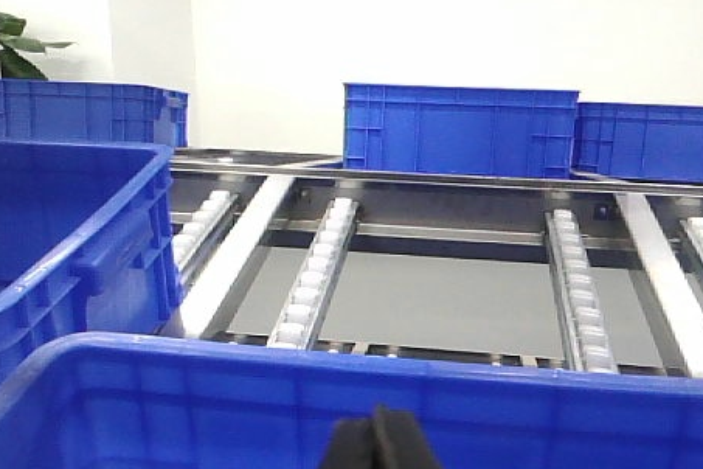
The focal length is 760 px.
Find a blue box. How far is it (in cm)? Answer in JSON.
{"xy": [401, 128], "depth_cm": 130.8}
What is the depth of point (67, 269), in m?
0.52
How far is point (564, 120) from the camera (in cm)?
127.8
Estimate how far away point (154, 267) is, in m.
0.69
